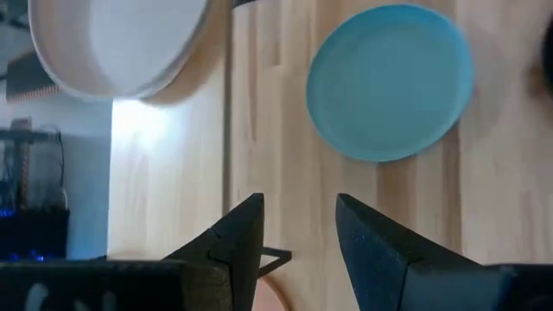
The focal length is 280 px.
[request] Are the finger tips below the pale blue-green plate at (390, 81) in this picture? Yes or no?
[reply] Yes.
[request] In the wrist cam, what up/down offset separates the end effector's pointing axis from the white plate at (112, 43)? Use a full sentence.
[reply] In end-effector coordinates, the vertical delta from the gripper's pointing axis to the white plate at (112, 43) is 72 millimeters up.
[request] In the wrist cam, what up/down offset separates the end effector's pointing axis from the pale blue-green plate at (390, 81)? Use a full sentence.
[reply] In end-effector coordinates, the vertical delta from the gripper's pointing axis to the pale blue-green plate at (390, 81) is 27 millimeters up.
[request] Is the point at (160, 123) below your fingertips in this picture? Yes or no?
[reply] No.
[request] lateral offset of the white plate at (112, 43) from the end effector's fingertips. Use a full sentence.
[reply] The lateral offset of the white plate at (112, 43) from the gripper fingertips is 226 millimeters left.
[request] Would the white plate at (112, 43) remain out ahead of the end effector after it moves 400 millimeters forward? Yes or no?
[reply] no
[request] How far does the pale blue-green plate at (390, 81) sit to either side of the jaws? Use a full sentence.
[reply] Seen from the wrist camera, the pale blue-green plate at (390, 81) is offset from the fingertips by 126 millimeters right.
